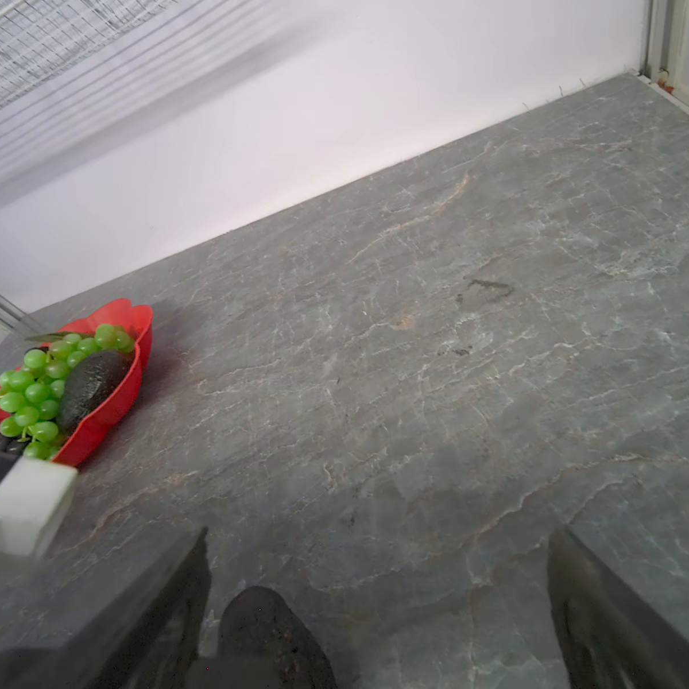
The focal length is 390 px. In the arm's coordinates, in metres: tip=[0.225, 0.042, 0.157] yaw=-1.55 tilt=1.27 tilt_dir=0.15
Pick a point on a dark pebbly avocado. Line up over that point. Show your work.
Dark pebbly avocado: pixel (96, 376)
Spot straight below the gripper: (483, 645)
Gap right in the picture ≈ -0.335 m
Gap up in the picture ≈ 0.217 m
Picture right, in the arm's axes = (cos(yaw), sin(yaw)) = (cos(-1.55), sin(-1.55)) = (0.021, -1.000)
Picture up, in the arm's axes = (-sin(yaw), cos(yaw)) = (1.000, 0.021)
Move = gap right · picture right + gap up · picture up = -0.335 · (0.021, -1.000) + 0.217 · (1.000, 0.021) = (0.210, 0.340) m
Target = tip + move = (0.225, 0.042) + (0.210, 0.340) = (0.435, 0.382) m
Length of the move = √(0.210² + 0.340²) = 0.400 m
Already lined up (within 0.02 m)? 0.400 ≥ 0.02, so no
